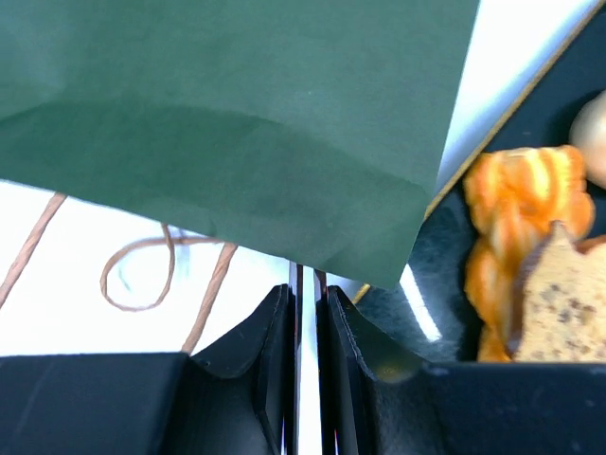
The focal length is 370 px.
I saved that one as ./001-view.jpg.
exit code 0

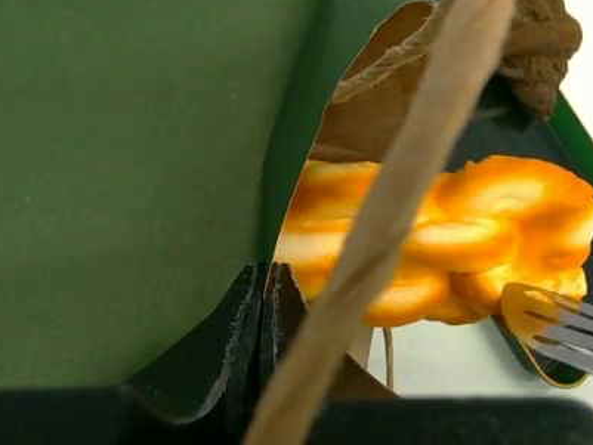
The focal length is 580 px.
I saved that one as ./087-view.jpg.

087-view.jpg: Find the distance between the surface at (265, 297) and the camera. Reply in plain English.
4.7 in.
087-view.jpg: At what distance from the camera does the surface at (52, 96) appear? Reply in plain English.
Somewhere near 7.4 in.
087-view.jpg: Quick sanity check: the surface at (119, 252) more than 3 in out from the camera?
Yep.
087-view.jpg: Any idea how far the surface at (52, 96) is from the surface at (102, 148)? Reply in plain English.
They're about 1.1 in apart.
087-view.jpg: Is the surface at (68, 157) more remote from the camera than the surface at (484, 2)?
Yep.
